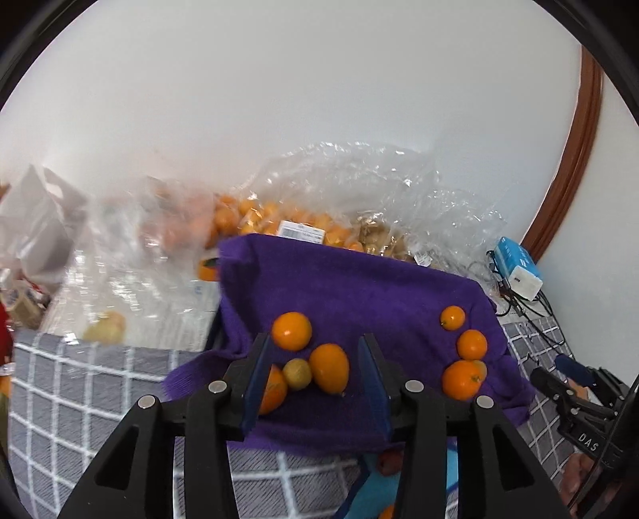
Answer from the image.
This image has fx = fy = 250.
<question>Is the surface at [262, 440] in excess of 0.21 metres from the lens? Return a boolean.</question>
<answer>False</answer>
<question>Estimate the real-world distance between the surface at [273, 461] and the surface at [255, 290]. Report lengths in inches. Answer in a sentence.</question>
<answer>The real-world distance between the surface at [273, 461] and the surface at [255, 290] is approximately 6.5 inches.</answer>
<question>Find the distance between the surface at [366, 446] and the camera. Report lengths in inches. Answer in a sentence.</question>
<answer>Along the camera's viewing axis, the surface at [366, 446] is 5.5 inches out.</answer>
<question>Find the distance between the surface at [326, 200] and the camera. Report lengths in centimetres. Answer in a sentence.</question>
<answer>Looking through the camera, the surface at [326, 200] is about 33.6 centimetres away.</answer>
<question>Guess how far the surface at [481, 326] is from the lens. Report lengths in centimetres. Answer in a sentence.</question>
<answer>The surface at [481, 326] appears at a camera distance of 27.0 centimetres.</answer>
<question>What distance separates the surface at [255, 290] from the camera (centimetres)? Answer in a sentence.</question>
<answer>The surface at [255, 290] lies at roughly 24.9 centimetres from the camera.</answer>
